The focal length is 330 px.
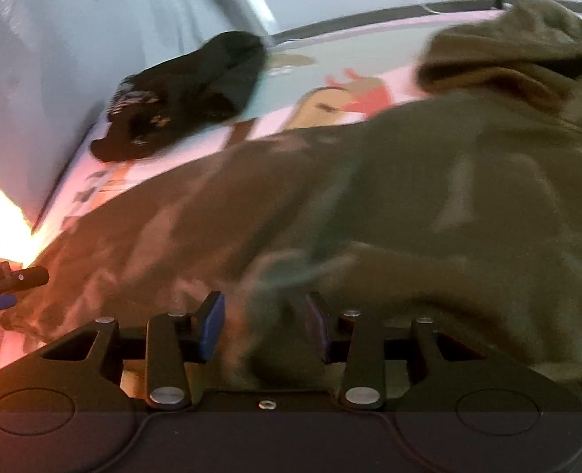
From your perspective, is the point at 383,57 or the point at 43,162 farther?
the point at 43,162

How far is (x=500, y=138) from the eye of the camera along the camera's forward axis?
0.682 ft

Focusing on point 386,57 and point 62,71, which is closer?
point 386,57

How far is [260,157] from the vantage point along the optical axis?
289mm

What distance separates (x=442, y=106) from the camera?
23.5 cm

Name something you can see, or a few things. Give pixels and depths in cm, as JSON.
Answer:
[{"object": "olive garment", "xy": [425, 215], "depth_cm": 20.0}, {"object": "pale wall", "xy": [47, 28], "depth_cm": 43.8}]

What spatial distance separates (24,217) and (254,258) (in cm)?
52.9

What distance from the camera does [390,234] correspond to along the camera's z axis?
0.201 m

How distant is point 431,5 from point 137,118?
1.225 metres

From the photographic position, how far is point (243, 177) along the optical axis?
0.285 meters

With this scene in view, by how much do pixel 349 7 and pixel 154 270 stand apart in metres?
1.290

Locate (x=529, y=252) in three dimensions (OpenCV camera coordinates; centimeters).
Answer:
(14.5, 1.1, 16.2)

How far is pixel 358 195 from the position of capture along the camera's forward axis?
21.9cm

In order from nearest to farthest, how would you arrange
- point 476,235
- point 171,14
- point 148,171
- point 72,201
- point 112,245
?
point 476,235 → point 112,245 → point 148,171 → point 72,201 → point 171,14

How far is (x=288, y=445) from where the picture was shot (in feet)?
0.144

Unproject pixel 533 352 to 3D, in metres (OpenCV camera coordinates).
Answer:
(0.131, 0.064, 0.135)

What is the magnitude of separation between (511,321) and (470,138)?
0.138m

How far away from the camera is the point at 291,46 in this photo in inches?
17.75
